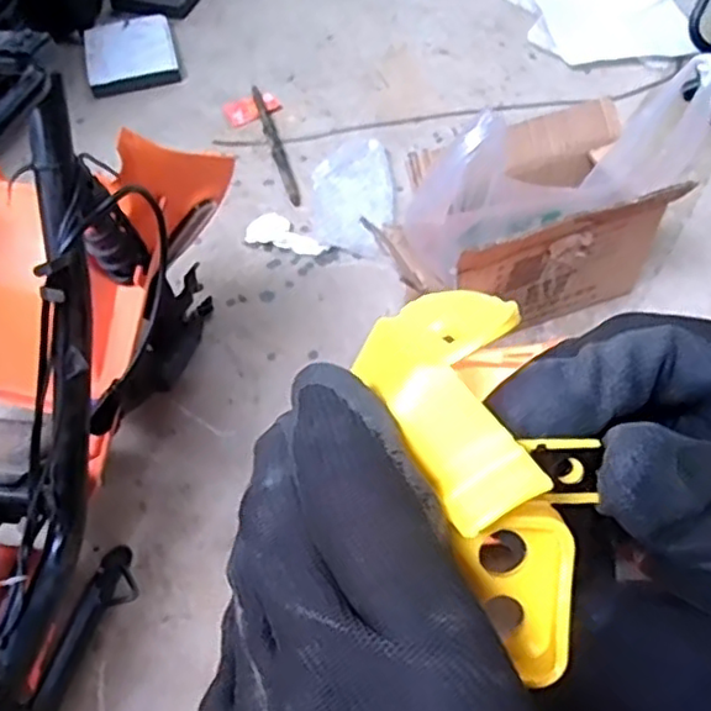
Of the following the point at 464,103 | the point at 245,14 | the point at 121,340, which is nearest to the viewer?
the point at 121,340

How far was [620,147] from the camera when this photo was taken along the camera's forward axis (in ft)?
2.713

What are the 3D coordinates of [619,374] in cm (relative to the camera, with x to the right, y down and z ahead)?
(6.3, 0.5, 17.4)

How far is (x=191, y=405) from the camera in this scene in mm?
897

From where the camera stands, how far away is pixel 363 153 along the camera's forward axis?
3.770ft

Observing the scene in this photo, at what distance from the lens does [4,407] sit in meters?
0.766

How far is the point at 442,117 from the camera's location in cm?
123.4

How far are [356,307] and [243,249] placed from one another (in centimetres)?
19.5

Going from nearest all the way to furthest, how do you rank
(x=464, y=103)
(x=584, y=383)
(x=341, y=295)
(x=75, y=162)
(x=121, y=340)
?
(x=584, y=383)
(x=75, y=162)
(x=121, y=340)
(x=341, y=295)
(x=464, y=103)

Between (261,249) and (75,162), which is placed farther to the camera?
(261,249)

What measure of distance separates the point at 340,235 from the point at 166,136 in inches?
15.50

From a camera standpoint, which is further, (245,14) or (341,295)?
(245,14)

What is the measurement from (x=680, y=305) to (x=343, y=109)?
2.065ft

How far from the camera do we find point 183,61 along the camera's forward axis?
4.410 feet

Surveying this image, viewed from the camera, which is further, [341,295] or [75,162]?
[341,295]

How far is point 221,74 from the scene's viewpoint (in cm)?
131.7

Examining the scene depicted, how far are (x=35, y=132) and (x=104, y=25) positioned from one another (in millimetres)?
985

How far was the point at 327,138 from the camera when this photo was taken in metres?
1.192

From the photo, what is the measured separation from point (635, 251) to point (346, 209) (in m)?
0.418

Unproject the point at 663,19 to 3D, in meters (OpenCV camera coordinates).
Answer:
(0.609, -0.665, 1.452)

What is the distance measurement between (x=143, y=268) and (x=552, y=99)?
32.30 inches

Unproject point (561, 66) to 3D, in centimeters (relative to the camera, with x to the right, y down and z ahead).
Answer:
(36.3, -51.1, 129.6)

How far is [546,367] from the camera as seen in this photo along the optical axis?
177 millimetres
